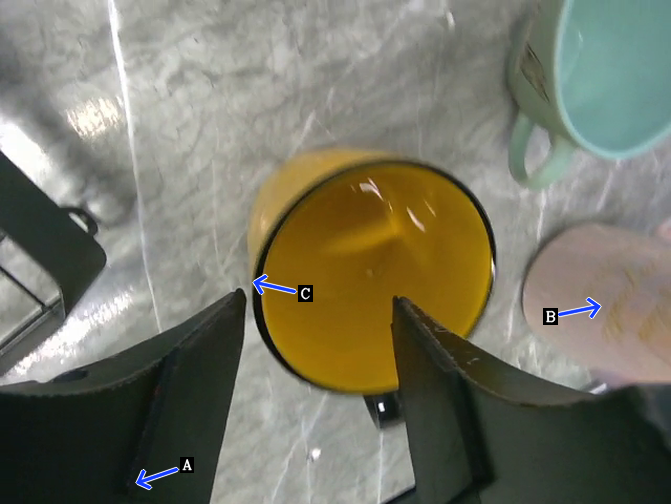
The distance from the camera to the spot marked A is 7.2cm.
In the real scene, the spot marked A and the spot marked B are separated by 22.3cm, point to point.
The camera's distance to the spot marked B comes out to 21.2cm.
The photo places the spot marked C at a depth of 13.0cm.
